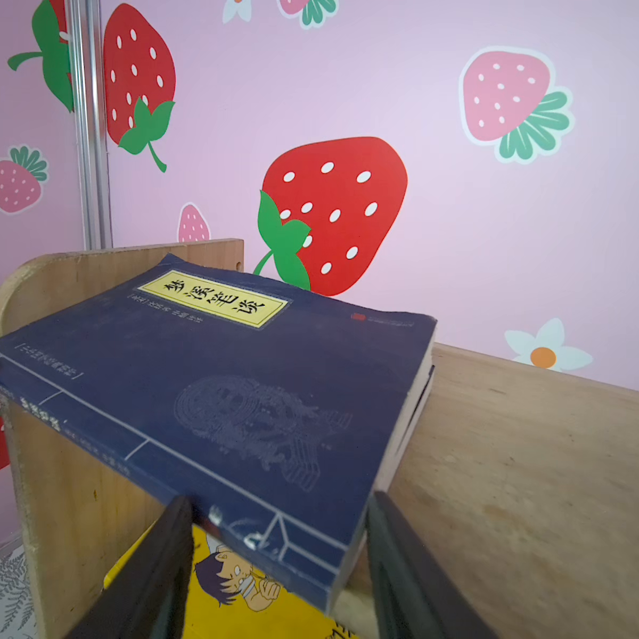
[request] If you crop this photo from the top edge downward, is the navy book at <240, 389> the last of the two to be cut away, compared with the yellow cartoon book at <237, 602>?
[reply] no
[request] A time-of-flight sensor at the camera times light round trips. Which gives the longer round trip: the navy book at <240, 389> or the yellow cartoon book at <237, 602>?
[reply] the yellow cartoon book
